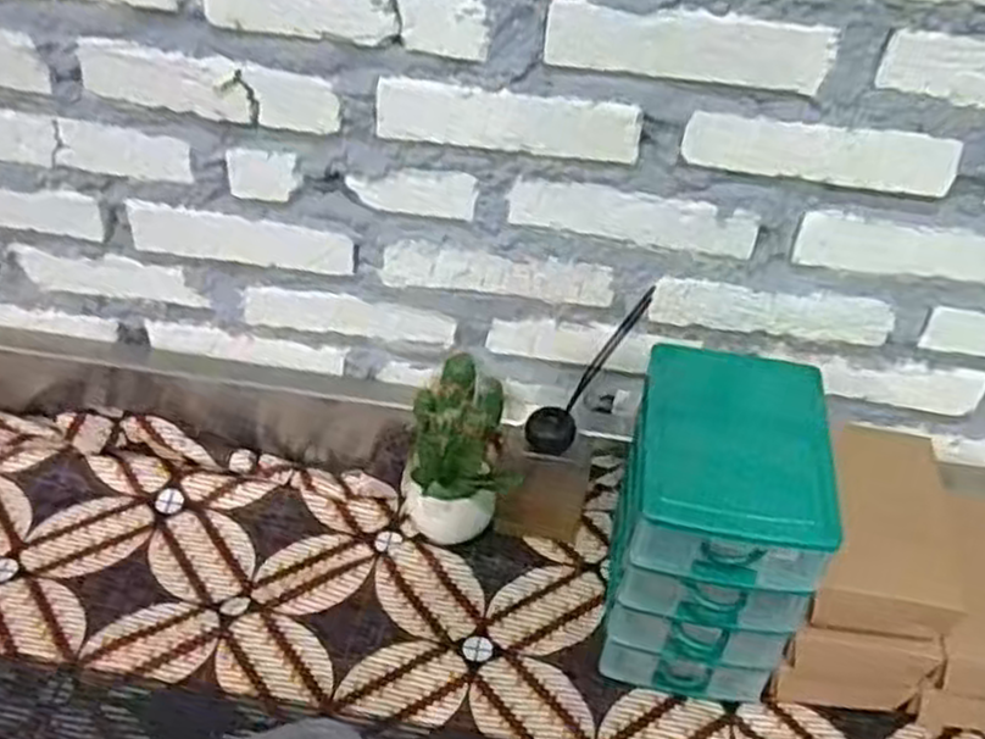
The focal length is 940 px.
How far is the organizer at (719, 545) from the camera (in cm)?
72.5
